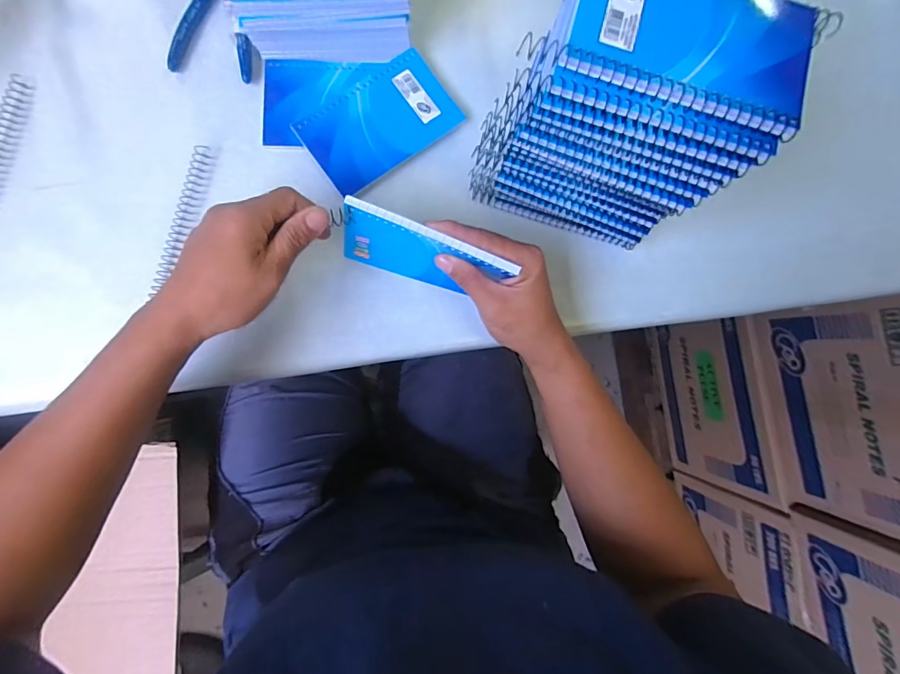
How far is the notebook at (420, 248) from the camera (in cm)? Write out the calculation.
Edges: (342, 206), (518, 276)
Physical size ≈ 14.5 cm
Apparent size = √((518 − 342)² + (276 − 206)²) = 189 px
Focal length ≈ 430 px
Distance = focal length × physical size / apparent size = 430 × 14.5 / 189 = 33.0 cm
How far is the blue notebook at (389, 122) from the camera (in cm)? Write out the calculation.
Edges: (319, 167), (439, 82)
Physical size ≈ 12.9 cm
Apparent size = √((439 − 319)² + (167 − 82)²) = 147 px
Distance = focal length × physical size / apparent size = 430 × 12.9 / 147 = 37.7 cm
